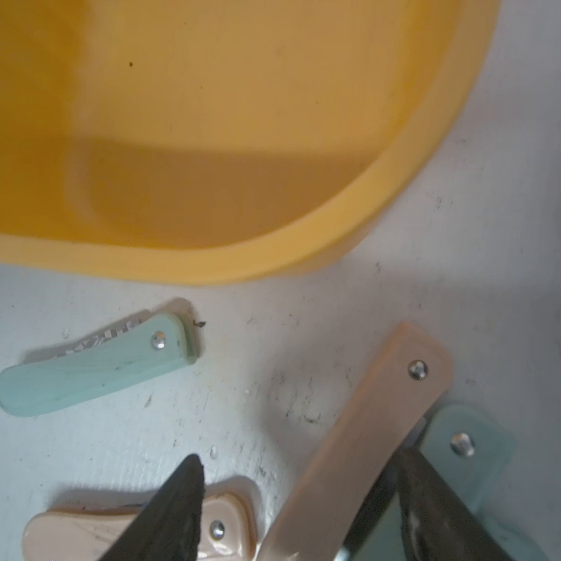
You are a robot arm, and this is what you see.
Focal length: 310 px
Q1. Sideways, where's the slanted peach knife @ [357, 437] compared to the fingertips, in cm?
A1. My estimate is 2.3 centimeters right.

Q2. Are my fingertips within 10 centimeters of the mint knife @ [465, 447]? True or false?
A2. true

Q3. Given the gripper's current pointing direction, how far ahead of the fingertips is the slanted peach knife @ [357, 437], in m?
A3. Close to 0.007 meters.

